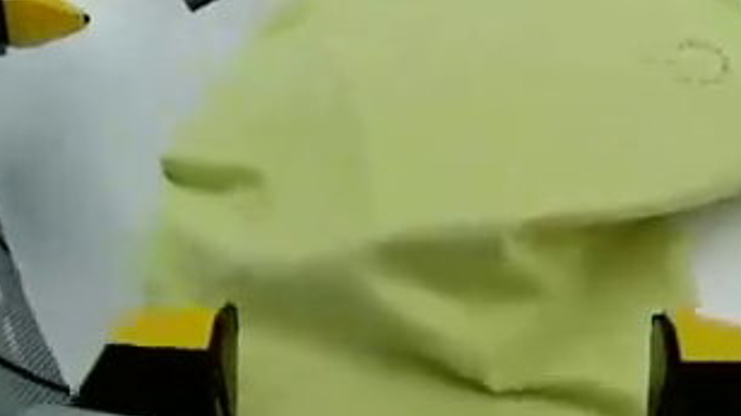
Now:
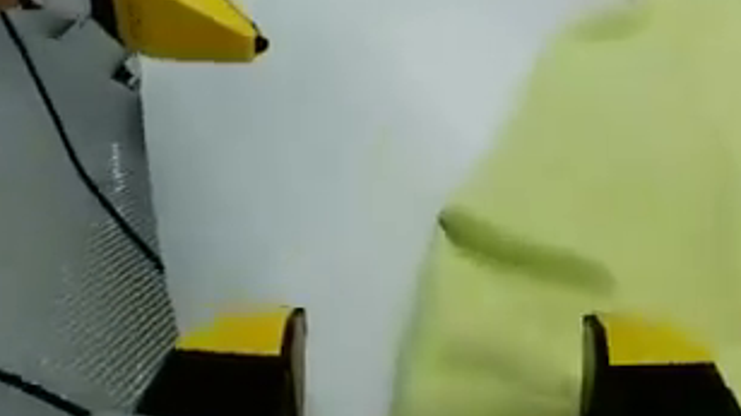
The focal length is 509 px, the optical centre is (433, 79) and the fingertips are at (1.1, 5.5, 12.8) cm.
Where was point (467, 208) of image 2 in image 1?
[174, 155]
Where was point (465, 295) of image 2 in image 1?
[181, 214]
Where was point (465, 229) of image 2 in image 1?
[175, 169]
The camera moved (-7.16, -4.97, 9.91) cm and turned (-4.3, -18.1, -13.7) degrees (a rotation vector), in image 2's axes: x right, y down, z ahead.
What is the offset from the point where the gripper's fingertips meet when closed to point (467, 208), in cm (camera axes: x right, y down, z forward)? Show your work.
Same point in image 1: (174, 155)
Lens distortion: noticeable, but triangulation still works here
Corrected for the turn = (174, 155) rotated by (4.3, 18.1, 13.7) degrees = (348, 72)
Shift in y = 72 - 208 = -136 px
Pixels from centre = 72 - 79 = -7 px
Depth = (focal length × move down - pixels from centre × move ahead) / shift = (509 × (-4.97) - (-7) × 9.91) / (-136) = (-2529.73 - (-69.37)) / (-136) = -2460.36 / (-136) = 18.1 cm
Right of the camera = (x - centre x) × depth / focal length = (467 - 433) × 18.1 / 509 = 1.2 cm
Down from the camera = (y - centre y) × depth / focal length = (208 - 79) × 18.1 / 509 = 4.6 cm
Offset = (right, down, depth) - fingertips = (1.2, 4.6, 18.1) - (1.1, 5.5, 12.8) = (0.1, -0.9, 5.3) cm
Between the fingers? no
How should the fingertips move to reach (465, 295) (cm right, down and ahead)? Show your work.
Same point in image 1: (181, 214)
Lens distortion: noticeable, but triangulation still works here
Corrected for the turn = (181, 214) rotated by (4.3, 18.1, 13.7) degrees = (343, 124)
Shift in y = 124 - 295 = -171 px
Pixels from centre = 124 - 79 = 45 px
Depth = (focal length × move down - pixels from centre × move ahead) / shift = (509 × (-4.97) - 45 × 9.91) / (-171) = (-2529.73 - 445.95) / (-171) = -2975.68 / (-171) = 17.4 cm
Right of the camera ≈ 1.2 cm
Down from the camera ≈ 7.9 cm
Offset = (right, down, depth) - fingertips = (1.2, 7.9, 17.4) - (1.1, 5.5, 12.8) = (0.1, 2.4, 4.6) cm
Between the fingers? no
